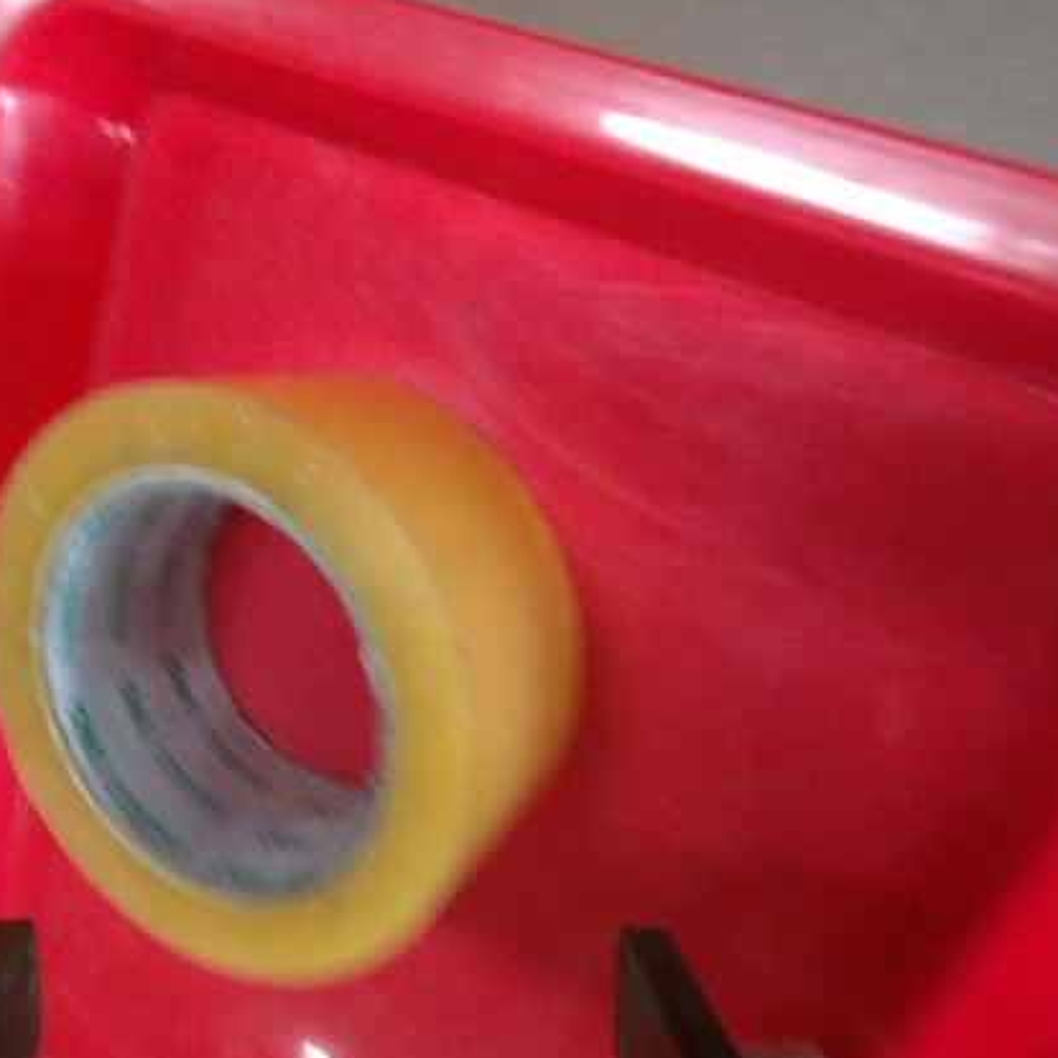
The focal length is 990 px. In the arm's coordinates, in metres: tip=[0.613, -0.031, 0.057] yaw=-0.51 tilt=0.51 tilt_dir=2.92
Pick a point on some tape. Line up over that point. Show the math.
Tape: at (268, 868)
Spot straight below the gripper: (359, 926)
Gap right in the image ~ -0.026 m
Gap up in the image ~ -0.002 m
Image right, in the arm's axes = (cos(yaw), sin(yaw)) = (cos(-0.51), sin(-0.51)) = (0.873, -0.488)
Image up, in the arm's axes = (-sin(yaw), cos(yaw)) = (0.488, 0.873)
Move = gap right * image right + gap up * image up = -0.026 * (0.873, -0.488) + (-0.002) * (0.488, 0.873) = (-0.024, 0.011) m
Goal = tip + move = (0.613, -0.031) + (-0.024, 0.011) = (0.589, -0.020) m
Distance to move = sqrt((-0.024)**2 + 0.011**2) = 0.026 m
Lined up already (within 0.02 m)? 0.026 >= 0.02, so no
